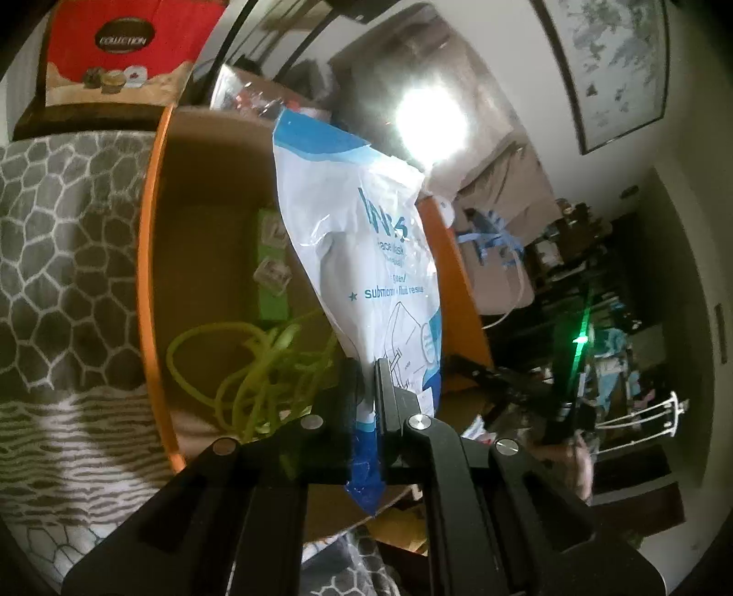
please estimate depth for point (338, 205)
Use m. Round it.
0.13

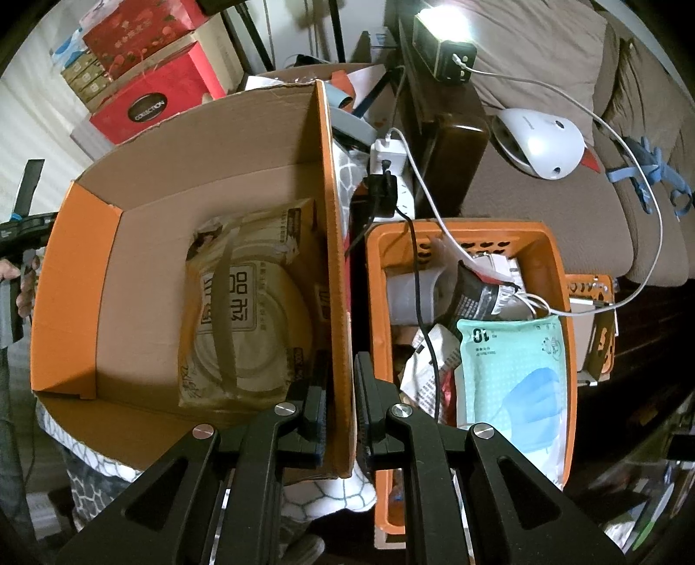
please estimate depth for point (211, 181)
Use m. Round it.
0.21

